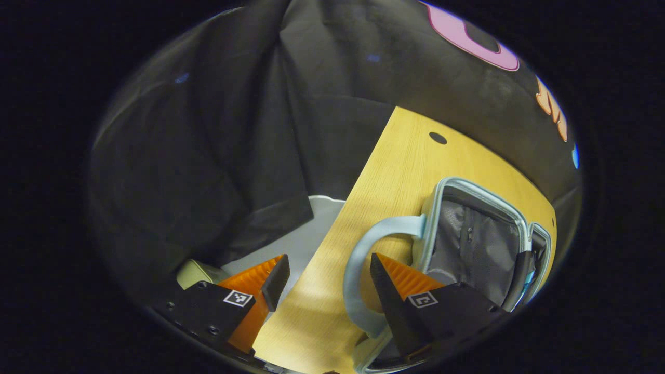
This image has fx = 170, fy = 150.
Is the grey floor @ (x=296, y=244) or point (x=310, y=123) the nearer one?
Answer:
Point (x=310, y=123)
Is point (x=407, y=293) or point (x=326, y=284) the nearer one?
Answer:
Point (x=407, y=293)
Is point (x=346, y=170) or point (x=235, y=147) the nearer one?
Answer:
Point (x=235, y=147)
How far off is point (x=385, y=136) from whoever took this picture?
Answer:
Roughly 31.8 cm
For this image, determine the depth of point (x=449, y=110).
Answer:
Roughly 35.5 cm
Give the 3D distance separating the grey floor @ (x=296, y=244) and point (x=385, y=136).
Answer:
Roughly 76.3 cm
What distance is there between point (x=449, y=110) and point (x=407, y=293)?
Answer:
Roughly 54.6 cm
